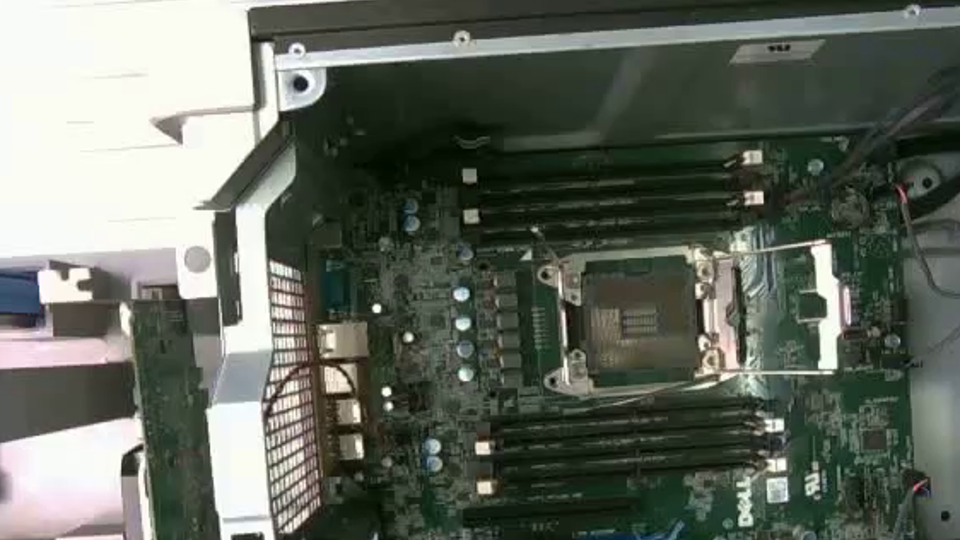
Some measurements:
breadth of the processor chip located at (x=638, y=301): 2.3 inches
